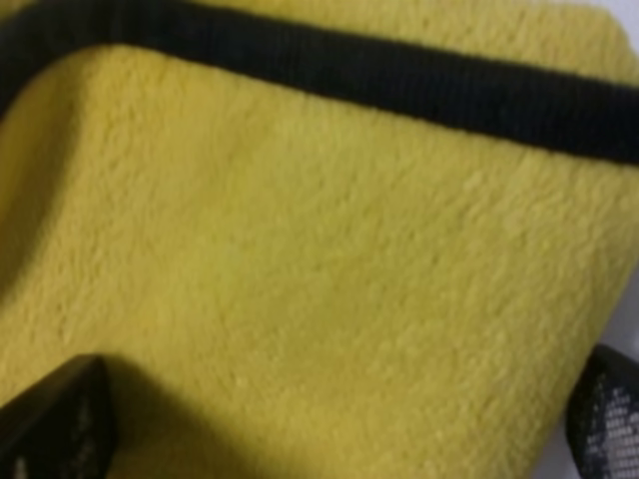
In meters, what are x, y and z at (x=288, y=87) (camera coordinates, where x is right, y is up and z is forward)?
(-0.006, 0.026, 0.103)

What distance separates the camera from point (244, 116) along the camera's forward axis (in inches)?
4.14

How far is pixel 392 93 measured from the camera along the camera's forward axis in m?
0.099

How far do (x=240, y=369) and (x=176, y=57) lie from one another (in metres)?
0.056

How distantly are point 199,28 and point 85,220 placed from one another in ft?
0.132

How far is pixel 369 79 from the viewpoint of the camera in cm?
9.9

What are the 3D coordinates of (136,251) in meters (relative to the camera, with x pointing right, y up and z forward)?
(-0.034, -0.002, 0.110)

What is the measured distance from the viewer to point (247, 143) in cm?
10.5

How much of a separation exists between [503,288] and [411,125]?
0.030 meters

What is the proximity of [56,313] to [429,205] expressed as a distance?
2.80 inches

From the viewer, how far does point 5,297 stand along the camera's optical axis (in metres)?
0.116

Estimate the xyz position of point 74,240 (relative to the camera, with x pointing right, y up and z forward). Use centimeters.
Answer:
(-4.6, 0.0, 11.3)

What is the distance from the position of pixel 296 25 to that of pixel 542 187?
0.048 metres

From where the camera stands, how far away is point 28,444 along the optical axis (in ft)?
0.278

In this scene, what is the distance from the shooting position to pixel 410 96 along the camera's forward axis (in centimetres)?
9.8

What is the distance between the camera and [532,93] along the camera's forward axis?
0.308 feet

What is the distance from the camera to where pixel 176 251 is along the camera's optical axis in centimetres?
10.9

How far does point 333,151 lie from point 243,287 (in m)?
0.028
